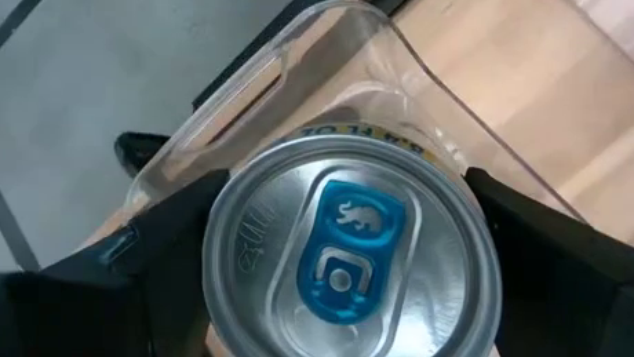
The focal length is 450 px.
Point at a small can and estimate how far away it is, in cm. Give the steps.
Position in the image: (350, 274)
Edge pixels: (206, 240), (491, 240)
Span in pixels = 491 - 206 = 285 px
Physical span: about 5.1 cm
Depth = focal length * physical span / span in pixels = 450 * 5.1 / 285 = 8.1 cm
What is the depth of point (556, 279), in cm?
6.7
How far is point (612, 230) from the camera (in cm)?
24.6
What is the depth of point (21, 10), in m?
1.553
